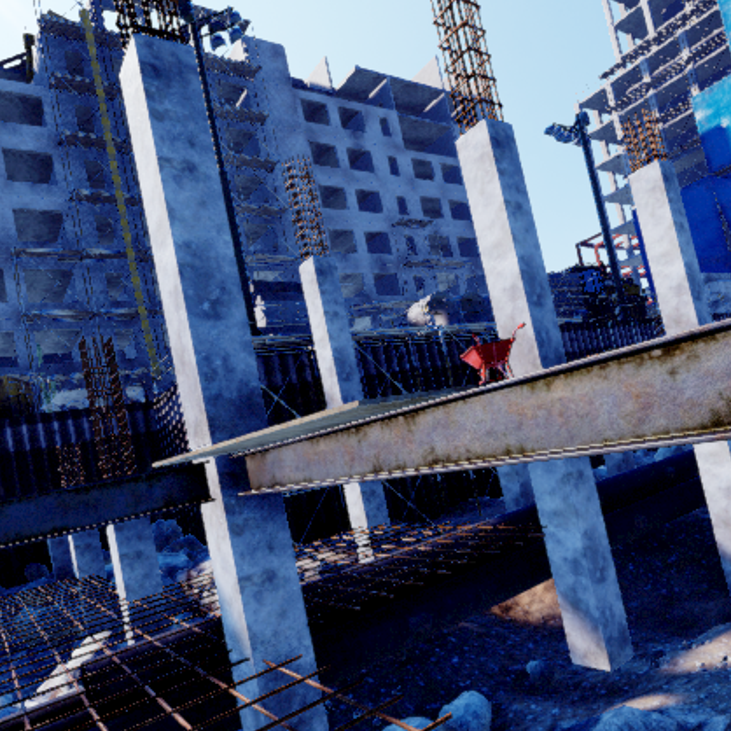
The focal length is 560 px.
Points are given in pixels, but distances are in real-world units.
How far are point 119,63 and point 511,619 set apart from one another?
4754 cm

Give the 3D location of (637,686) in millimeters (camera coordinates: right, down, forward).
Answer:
(4028, 4801, 8138)

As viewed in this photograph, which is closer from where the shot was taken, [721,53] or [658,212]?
[658,212]

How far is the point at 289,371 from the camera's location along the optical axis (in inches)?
655

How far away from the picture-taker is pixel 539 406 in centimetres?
259

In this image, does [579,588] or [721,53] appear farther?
[721,53]

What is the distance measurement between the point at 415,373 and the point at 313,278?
7.76 meters

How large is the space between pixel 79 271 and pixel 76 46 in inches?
599

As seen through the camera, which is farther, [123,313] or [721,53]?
[721,53]

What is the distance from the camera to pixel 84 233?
37.6 meters

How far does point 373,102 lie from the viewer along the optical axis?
61322mm

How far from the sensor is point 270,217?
46.5 meters

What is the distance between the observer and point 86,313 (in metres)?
35.3

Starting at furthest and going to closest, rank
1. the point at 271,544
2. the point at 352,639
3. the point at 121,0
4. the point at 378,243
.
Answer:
the point at 378,243 > the point at 352,639 > the point at 121,0 > the point at 271,544

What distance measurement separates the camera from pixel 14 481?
18374mm

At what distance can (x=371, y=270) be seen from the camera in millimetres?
51906

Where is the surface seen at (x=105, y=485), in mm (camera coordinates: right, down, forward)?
(-2251, 1044, 4626)

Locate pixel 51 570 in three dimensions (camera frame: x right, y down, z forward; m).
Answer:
(-10.99, 7.20, 18.30)

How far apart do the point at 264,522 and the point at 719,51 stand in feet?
241

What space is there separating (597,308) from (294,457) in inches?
1292

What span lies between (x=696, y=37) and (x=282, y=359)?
69.5 meters

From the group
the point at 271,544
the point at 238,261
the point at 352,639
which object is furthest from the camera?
the point at 238,261

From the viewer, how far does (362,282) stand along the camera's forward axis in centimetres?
5130
